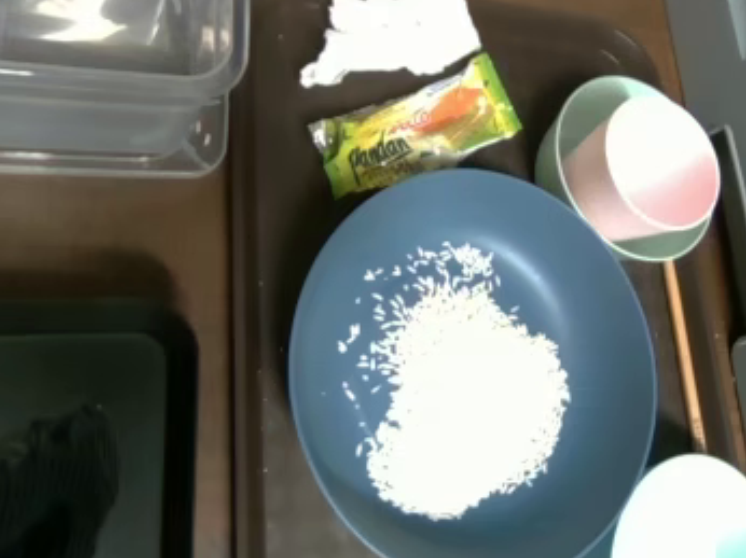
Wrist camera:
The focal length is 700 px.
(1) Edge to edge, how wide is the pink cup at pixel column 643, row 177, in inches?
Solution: That'd be about 3.3 inches.
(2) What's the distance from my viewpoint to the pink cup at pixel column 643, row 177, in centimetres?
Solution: Roughly 38.3 centimetres.
